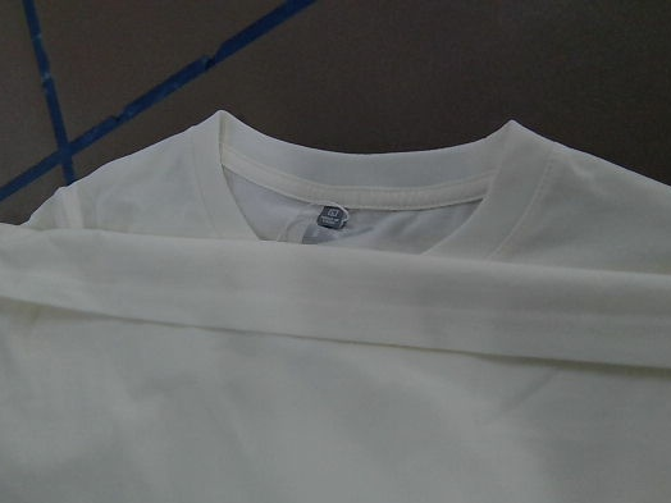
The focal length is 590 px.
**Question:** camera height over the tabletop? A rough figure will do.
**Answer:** The lens's height over the tabletop is 29 cm.

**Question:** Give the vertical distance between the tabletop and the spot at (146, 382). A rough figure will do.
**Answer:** The spot at (146, 382) is 4 cm above the tabletop.

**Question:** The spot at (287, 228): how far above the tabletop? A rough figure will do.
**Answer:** The spot at (287, 228) is 4 cm above the tabletop.

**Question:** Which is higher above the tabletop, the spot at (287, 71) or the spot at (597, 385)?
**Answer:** Of the spot at (287, 71) and the spot at (597, 385), the spot at (597, 385) is higher.

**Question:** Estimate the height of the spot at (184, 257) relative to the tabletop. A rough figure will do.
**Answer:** Measured up from the tabletop, the spot at (184, 257) is at 6 cm.

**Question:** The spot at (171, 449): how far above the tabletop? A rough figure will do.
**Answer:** The spot at (171, 449) is 4 cm above the tabletop.

